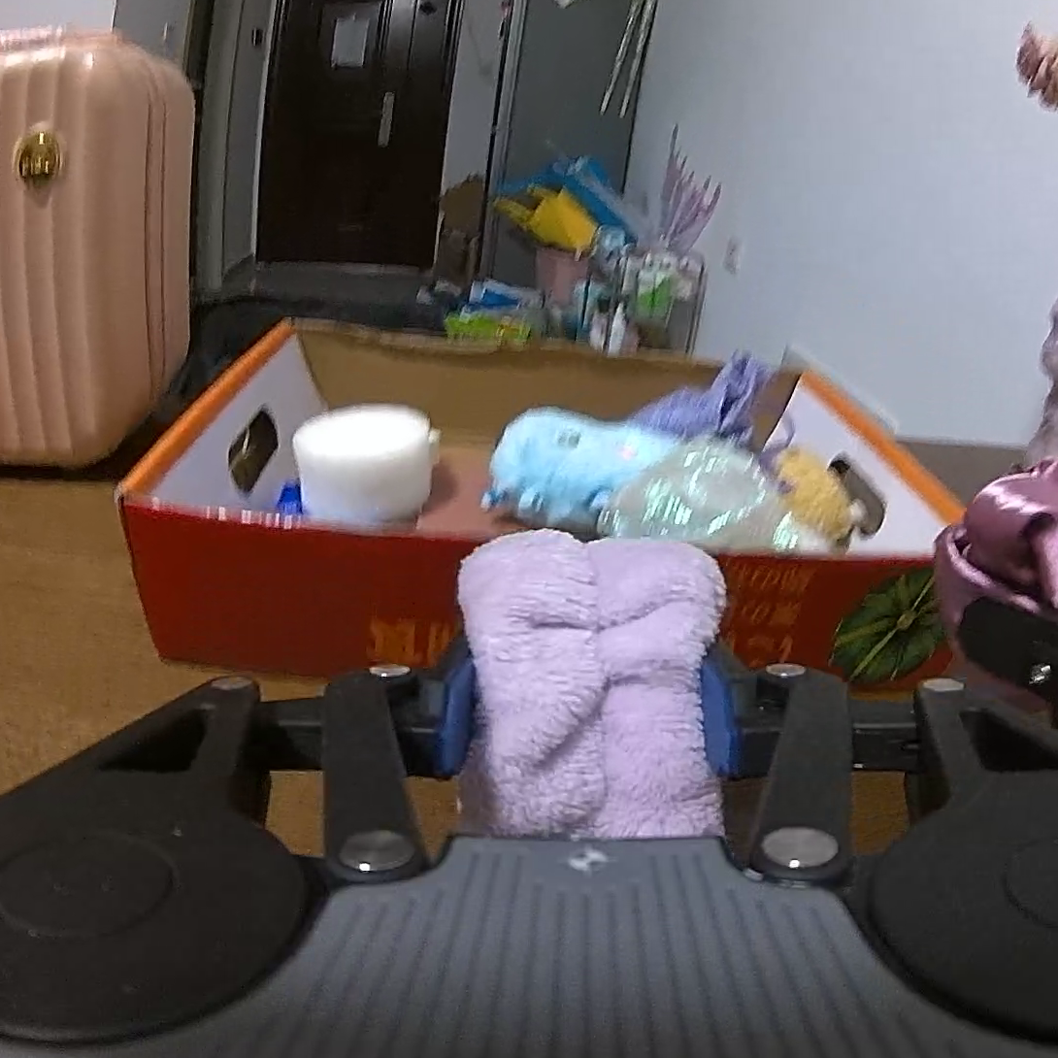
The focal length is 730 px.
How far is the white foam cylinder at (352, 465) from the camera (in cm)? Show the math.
Real size ≈ 5.8 cm
Endpoints: (297, 465), (434, 465)
Size in the image = 434 - 297 = 137 px
Depth = focal length · real size / size in the image = 730 · 5.8 / 137 = 30.9 cm
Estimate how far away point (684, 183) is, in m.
2.118
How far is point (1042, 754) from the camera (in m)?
0.077
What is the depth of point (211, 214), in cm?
327.2
